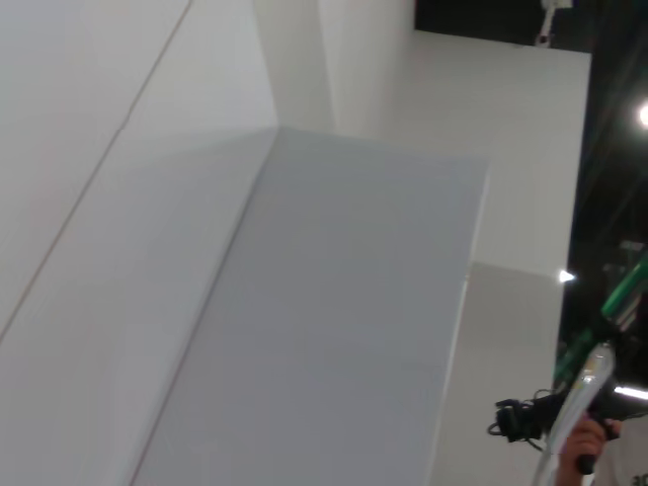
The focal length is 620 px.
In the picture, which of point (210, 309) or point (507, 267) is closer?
point (210, 309)

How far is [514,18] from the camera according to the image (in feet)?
7.961

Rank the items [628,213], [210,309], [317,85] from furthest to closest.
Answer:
[628,213] > [317,85] > [210,309]

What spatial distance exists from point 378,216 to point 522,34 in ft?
5.822

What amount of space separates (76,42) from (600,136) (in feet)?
12.392

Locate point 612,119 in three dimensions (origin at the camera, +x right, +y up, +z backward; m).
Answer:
(1.730, 0.738, -3.657)

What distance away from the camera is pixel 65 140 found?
0.589m

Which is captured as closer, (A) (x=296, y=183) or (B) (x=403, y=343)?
(B) (x=403, y=343)

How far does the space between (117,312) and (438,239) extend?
0.514m

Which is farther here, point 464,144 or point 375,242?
point 464,144

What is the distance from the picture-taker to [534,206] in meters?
2.127

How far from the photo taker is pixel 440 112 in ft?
7.683

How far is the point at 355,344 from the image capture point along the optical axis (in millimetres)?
910

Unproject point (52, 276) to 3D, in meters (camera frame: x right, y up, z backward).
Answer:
(-0.259, -0.031, -0.607)

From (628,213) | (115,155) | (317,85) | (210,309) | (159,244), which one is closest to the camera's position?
(115,155)

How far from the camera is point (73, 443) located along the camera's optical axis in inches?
27.28

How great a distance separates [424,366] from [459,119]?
161.5 centimetres

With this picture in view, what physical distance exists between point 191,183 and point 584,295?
15.341 ft

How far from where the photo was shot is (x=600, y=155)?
3887 mm

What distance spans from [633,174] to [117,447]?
387.9cm

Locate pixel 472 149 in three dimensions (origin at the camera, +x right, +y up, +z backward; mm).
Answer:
(565, 351, -2254)

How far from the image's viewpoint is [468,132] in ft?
7.513

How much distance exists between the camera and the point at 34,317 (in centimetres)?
59.4
